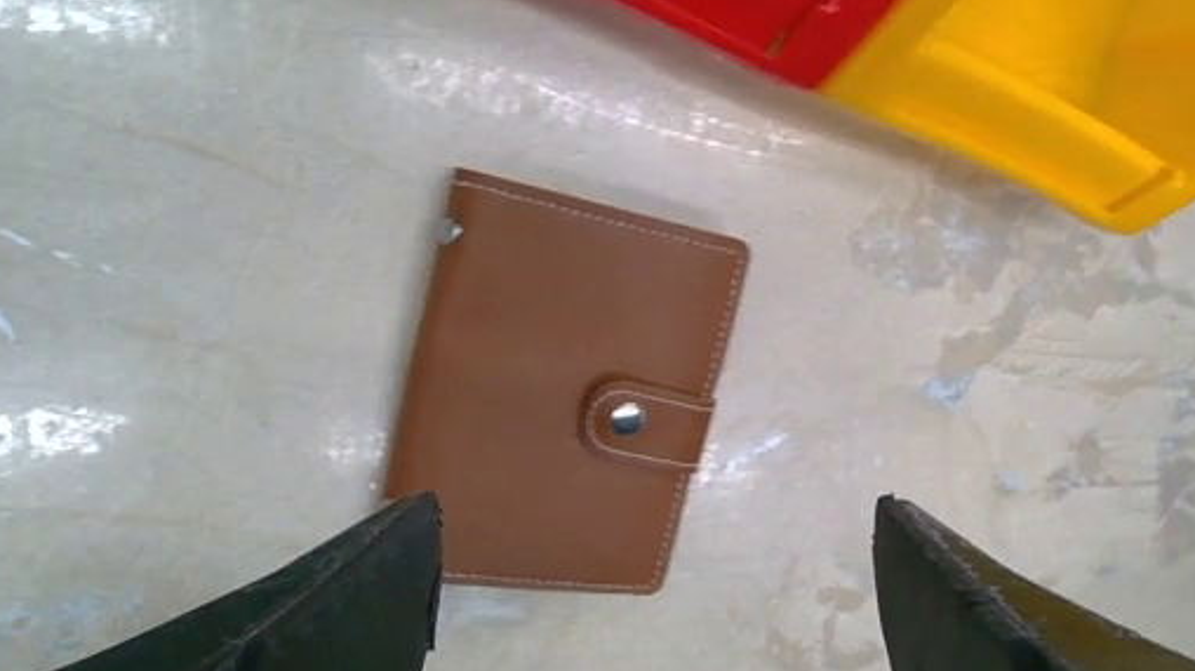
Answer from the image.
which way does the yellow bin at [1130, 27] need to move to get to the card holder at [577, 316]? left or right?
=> left
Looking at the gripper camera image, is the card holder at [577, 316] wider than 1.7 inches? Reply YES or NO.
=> YES
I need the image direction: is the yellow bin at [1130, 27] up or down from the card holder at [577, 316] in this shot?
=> up
